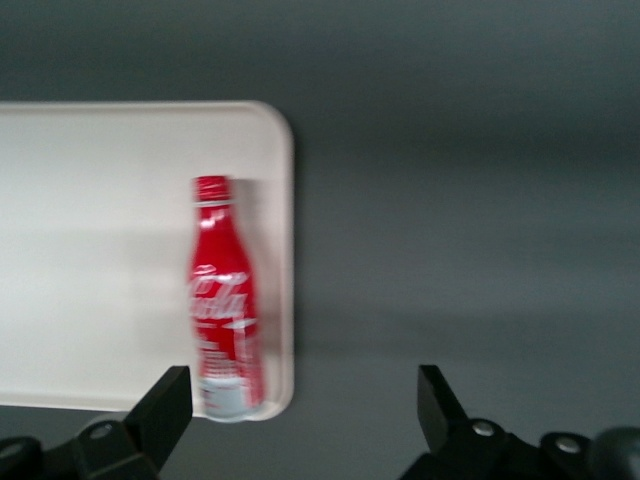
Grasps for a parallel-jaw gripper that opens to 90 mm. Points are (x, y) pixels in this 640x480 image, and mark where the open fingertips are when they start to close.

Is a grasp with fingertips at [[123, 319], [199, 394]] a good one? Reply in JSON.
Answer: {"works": false, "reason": "finger_hits_object"}

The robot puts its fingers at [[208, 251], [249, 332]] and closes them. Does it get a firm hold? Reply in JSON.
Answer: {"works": false, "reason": "too_narrow"}

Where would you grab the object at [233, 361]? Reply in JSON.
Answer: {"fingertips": [[186, 289], [277, 317]]}

